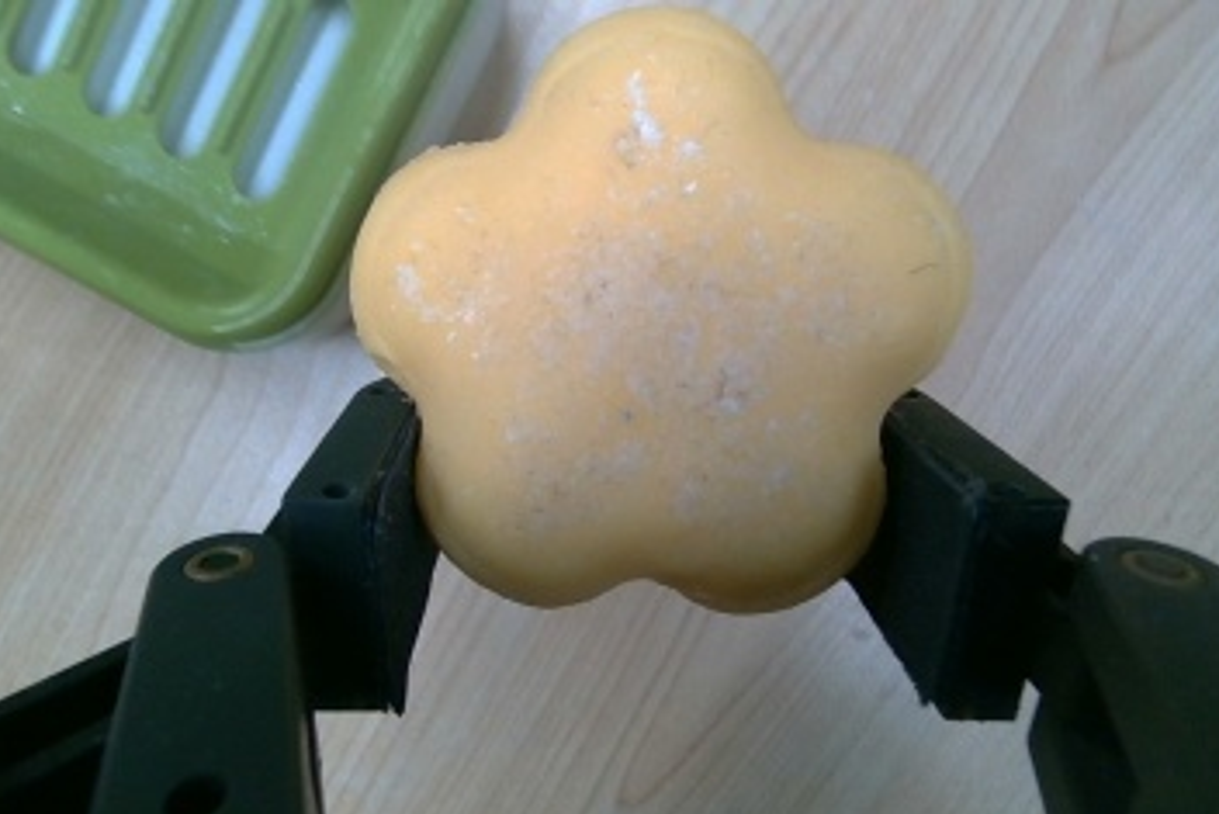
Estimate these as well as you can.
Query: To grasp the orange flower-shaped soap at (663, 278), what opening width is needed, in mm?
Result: around 56 millimeters
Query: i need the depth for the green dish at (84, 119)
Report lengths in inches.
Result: around 5.7 inches
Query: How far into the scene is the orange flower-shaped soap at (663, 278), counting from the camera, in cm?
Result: around 6.5 centimeters
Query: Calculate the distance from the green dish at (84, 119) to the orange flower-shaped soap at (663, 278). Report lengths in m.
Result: around 0.137 meters
